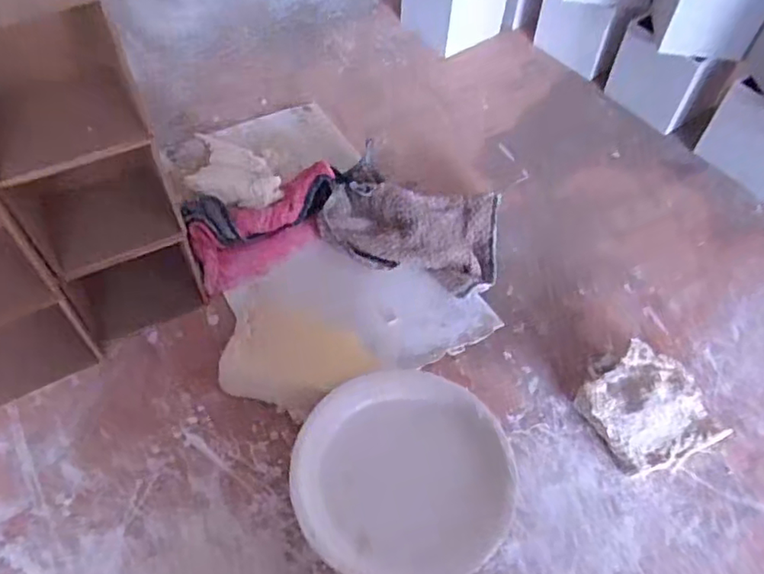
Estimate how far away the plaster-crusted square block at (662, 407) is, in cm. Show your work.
Endpoints: (631, 338), (712, 445)
Actual size ≈ 12.4 cm
Apparent size = √((712 − 631)² + (445 − 338)²) = 134 px
Focal length ≈ 600 px
Depth = focal length × actual size ÷ apparent size = 600 × 12.4 ÷ 134 = 55.5 cm
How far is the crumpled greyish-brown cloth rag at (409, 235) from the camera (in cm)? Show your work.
Endpoints: (317, 214), (497, 265)
Actual size ≈ 20.8 cm
Apparent size = √((497 − 317)² + (265 − 214)²) = 187 px
Depth = focal length × actual size ÷ apparent size = 600 × 20.8 ÷ 187 = 66.7 cm
